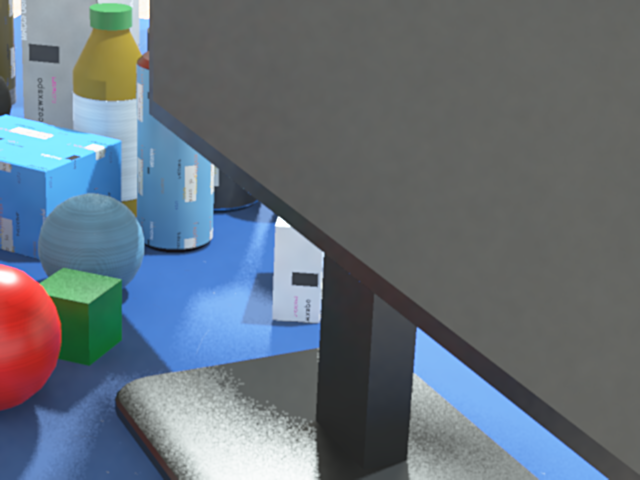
Which object lies further away from the lens, pixel (2, 250) or the cube at (86, 313)?
Pixel (2, 250)
Say which is nearer to the lens: the ball at (92, 238) or pixel (291, 54).
Pixel (291, 54)
Estimate, in the real 3D scene, the distance from the box at (49, 176) to the cube at (86, 313). Use centimetres.
About 16.6 centimetres
What distance is the box at (49, 176) from the camera at? Use centimetres.
About 97.3 centimetres
Given pixel (280, 445) and pixel (258, 239), return the one closer to the camera.
Pixel (280, 445)
